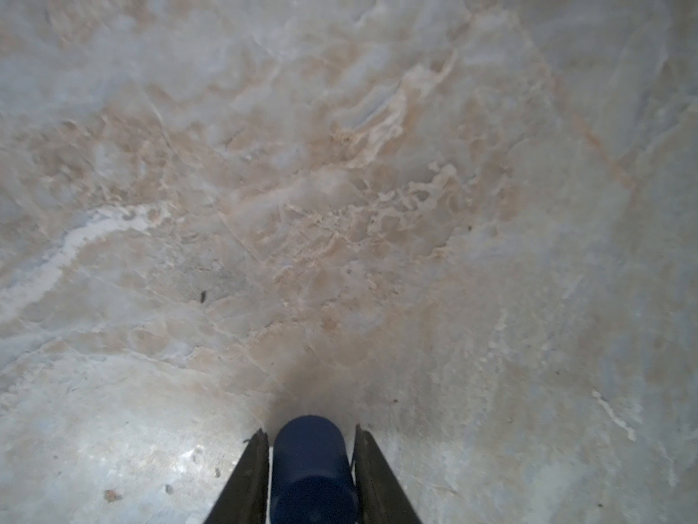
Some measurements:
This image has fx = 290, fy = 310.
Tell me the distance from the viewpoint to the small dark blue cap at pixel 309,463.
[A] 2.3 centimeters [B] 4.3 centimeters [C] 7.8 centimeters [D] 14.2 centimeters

C

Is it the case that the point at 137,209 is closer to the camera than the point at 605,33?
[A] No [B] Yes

B

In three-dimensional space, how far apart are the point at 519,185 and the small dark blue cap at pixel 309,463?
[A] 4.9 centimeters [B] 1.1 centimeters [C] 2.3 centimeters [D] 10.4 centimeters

D

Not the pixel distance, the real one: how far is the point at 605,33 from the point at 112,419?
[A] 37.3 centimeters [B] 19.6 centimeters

B

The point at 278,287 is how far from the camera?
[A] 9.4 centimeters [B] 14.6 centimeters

A

